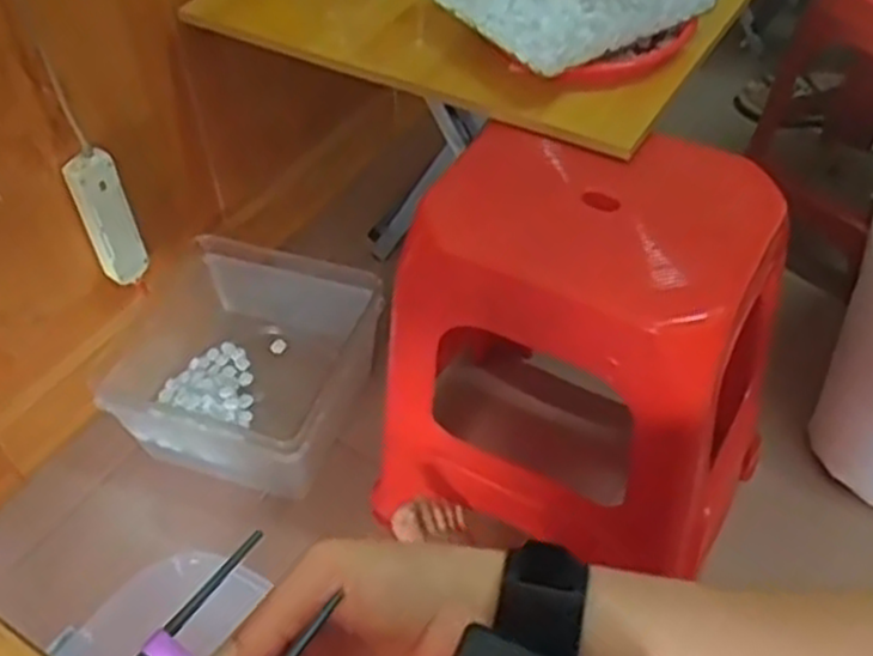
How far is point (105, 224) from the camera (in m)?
1.184
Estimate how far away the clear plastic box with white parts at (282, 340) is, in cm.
130.6
